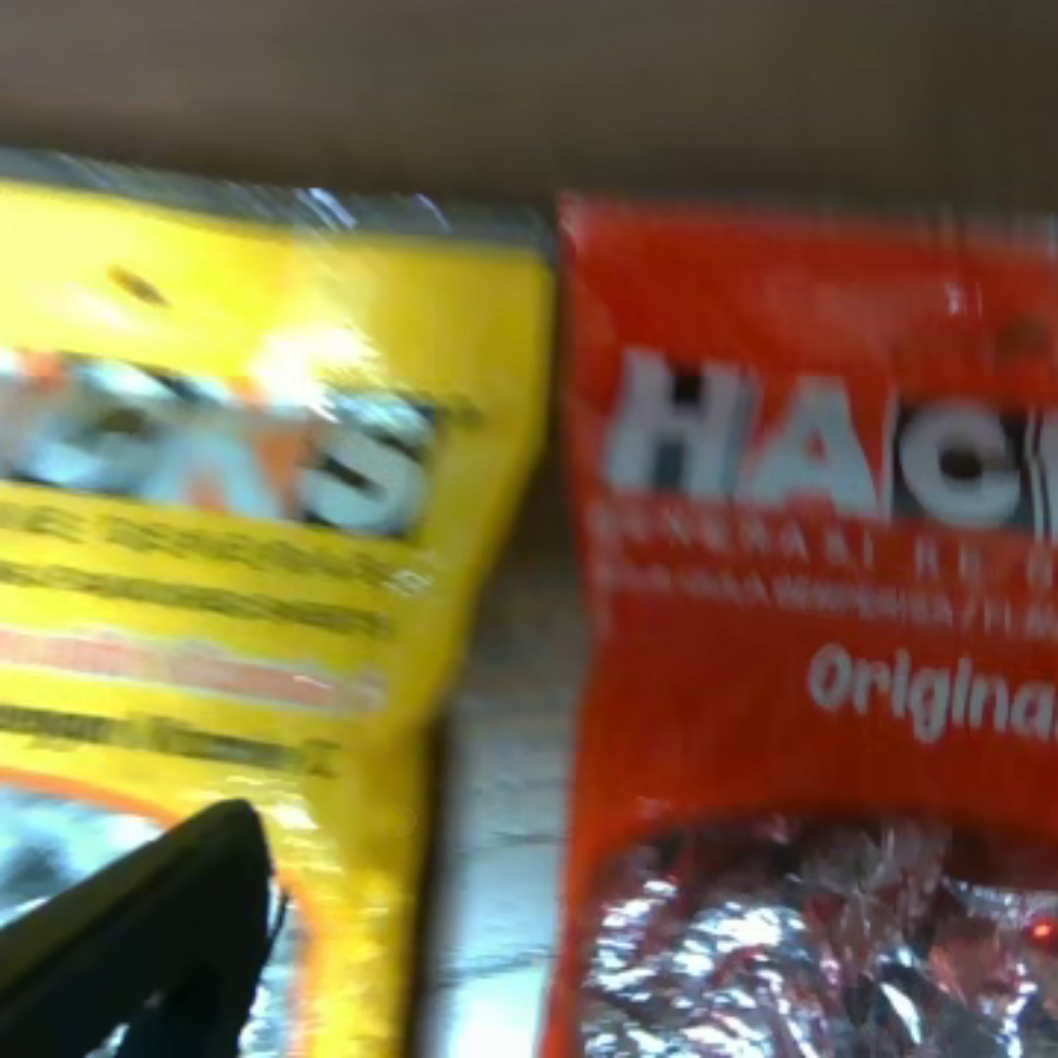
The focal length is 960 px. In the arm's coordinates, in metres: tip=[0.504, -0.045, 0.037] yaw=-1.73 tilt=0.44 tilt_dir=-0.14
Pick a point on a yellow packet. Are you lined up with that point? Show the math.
Yellow packet: pixel (136, 401)
Going straight down, the gripper lands at: (661, 813)
Error right in the image ≈ -0.067 m
Error up in the image ≈ 0.050 m
Image right, in the arm's axes = (cos(yaw), sin(yaw)) = (cos(-1.73), sin(-1.73)) = (-0.159, -0.987)
Image up, in the arm's axes = (-sin(yaw), cos(yaw)) = (0.987, -0.159)
Move = error right · image right + error up · image up = -0.067 · (-0.159, -0.987) + 0.050 · (0.987, -0.159) = (0.060, 0.058) m
Target = tip + move = (0.504, -0.045) + (0.060, 0.058) = (0.564, 0.013) m
Length of the move = √(0.060² + 0.058²) = 0.083 m
Lined up (within 0.02 m)? 0.083 ≥ 0.02, so no
